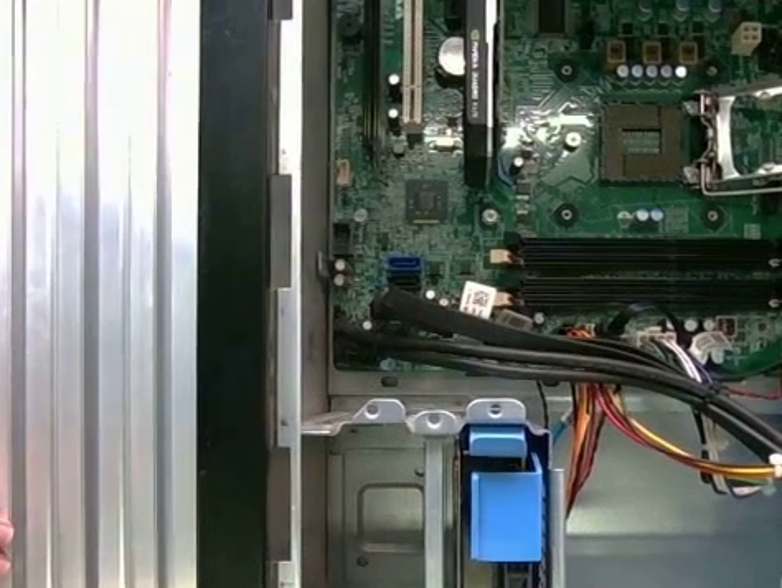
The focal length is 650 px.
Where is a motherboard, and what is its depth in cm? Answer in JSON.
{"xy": [518, 142], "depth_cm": 33.2}
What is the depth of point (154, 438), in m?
0.349
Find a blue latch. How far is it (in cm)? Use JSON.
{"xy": [507, 501], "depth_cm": 19.1}
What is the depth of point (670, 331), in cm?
31.2
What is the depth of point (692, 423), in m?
0.349
